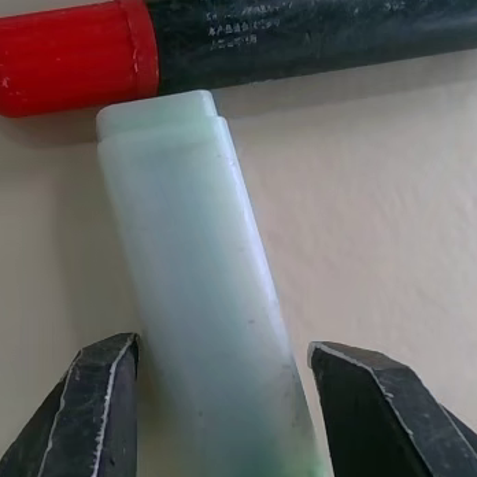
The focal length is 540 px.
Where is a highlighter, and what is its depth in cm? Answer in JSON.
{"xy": [219, 366], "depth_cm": 9.1}
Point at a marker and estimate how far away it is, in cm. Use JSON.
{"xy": [261, 36], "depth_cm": 10.0}
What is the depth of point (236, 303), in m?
0.092
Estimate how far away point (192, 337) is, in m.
0.091
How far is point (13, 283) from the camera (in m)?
0.103
